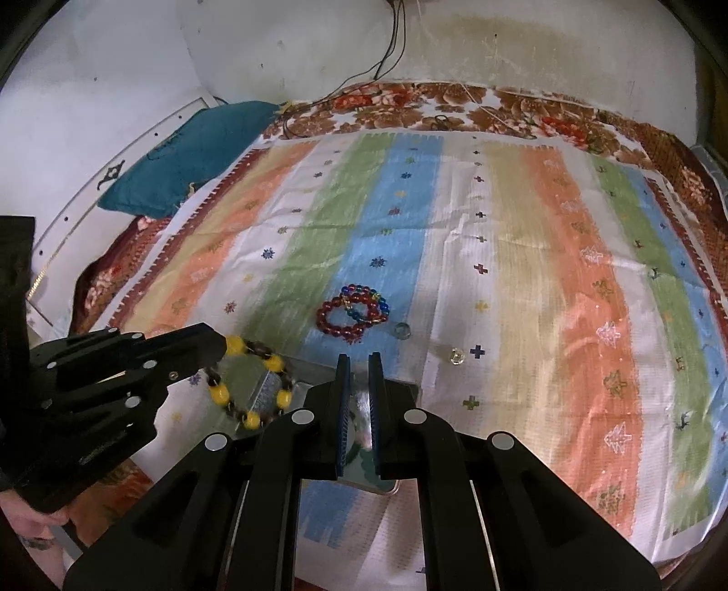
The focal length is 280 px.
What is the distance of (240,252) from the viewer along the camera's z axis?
0.456m

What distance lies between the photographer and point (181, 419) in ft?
0.903

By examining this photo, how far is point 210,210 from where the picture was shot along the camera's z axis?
600 mm

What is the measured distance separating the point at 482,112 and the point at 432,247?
0.586 m

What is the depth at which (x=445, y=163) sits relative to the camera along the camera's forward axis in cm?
50.9

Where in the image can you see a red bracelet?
(344, 318)

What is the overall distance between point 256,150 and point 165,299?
0.596 metres

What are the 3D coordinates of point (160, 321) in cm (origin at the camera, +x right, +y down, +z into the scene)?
(-35.2, 4.1, 39.3)

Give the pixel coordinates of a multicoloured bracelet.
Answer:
(364, 298)

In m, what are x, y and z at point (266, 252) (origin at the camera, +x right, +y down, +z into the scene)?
(-0.162, -0.076, 0.444)

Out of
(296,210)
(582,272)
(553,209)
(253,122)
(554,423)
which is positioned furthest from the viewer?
(253,122)

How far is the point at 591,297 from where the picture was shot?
0.280m

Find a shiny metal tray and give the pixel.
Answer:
(272, 387)

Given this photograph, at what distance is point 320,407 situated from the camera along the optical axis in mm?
86

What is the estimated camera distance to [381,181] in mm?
509

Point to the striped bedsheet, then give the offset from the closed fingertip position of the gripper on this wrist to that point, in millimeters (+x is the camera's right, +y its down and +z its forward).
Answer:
[500,254], offset (186, -95, 217)

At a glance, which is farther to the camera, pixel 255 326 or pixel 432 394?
pixel 255 326

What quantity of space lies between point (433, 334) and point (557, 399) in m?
0.160

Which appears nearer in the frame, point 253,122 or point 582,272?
point 582,272

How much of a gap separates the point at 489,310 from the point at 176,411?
0.411 m

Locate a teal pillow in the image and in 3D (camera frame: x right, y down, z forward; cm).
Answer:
[181, 159], at (-55.3, -42.0, 64.4)

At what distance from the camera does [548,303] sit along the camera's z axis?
0.959 ft
